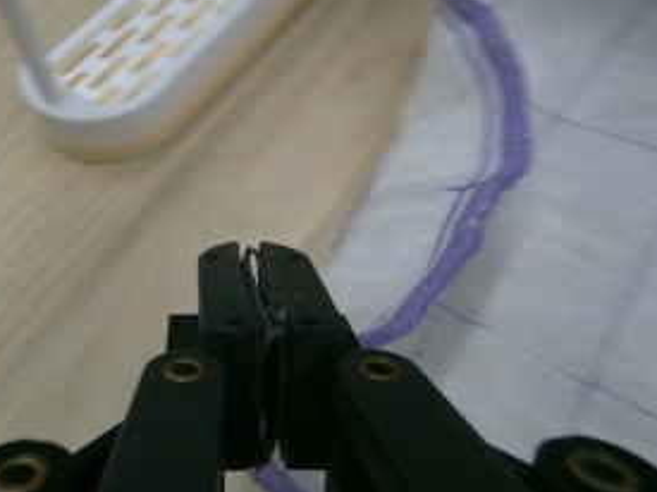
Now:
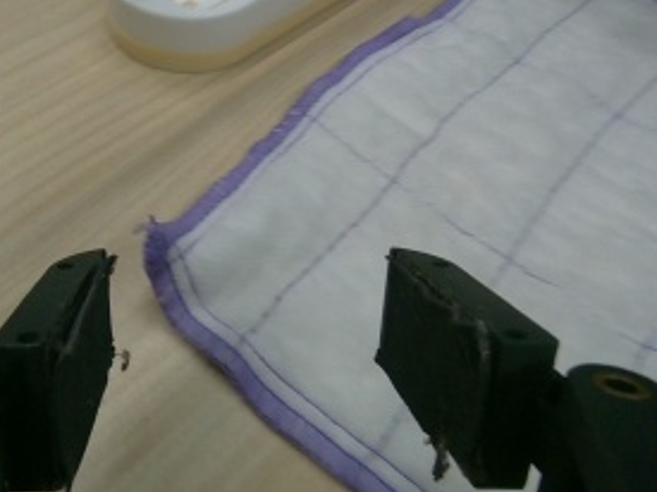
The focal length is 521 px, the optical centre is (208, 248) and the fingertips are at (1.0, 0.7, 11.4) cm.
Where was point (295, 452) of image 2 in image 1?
out of view
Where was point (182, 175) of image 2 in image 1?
[135, 274]
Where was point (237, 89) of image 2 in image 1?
[175, 167]
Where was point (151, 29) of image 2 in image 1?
[77, 134]
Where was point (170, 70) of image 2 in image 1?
[107, 162]
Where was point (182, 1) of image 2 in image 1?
[105, 89]
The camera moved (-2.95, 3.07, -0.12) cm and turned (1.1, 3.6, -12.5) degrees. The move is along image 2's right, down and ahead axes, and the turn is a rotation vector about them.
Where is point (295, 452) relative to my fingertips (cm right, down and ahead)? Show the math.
In image 1: out of view, so can't triangulate
Depth ≈ 13.5 cm
Right of the camera = (x - centre x) × depth / focal length = (295 - 208) × 13.5 / 521 = 2.3 cm
Down from the camera = (y - centre y) × depth / focal length = (452 - 248) × 13.5 / 521 = 5.3 cm
Offset = (right, down, depth) - fingertips = (2.3, 5.3, 13.5) - (1.0, 0.7, 11.4) = (1.3, 4.6, 2.1) cm
If I closed now, would that point be between the fingertips? no
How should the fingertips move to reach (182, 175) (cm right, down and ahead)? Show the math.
In image 1: (135, 274)
Lens distortion: small
With the camera's turn undone = (135, 274) rotated by (-1.1, -3.6, 12.5) degrees = (96, 264)
Shift in y = 264 - 175 = 89 px
Pixels from centre = 264 - 248 = 16 px
Depth = (focal length × move down - pixels from centre × move ahead) / shift = (521 × 3.07 - 16 × (-0.12)) / 89 = (1599.47 - (-1.92)) / 89 = 1601.39 / 89 = 18.0 cm
Right of the camera = (x - centre x) × depth / focal length = (182 - 208) × 18.0 / 521 = -0.9 cm
Down from the camera = (y - centre y) × depth / focal length = (175 - 248) × 18.0 / 521 = -2.5 cm
Offset = (right, down, depth) - fingertips = (-0.9, -2.5, 18.0) - (1.0, 0.7, 11.4) = (-1.9, -3.2, 6.6) cm
If I closed now, would that point be between the fingertips? no
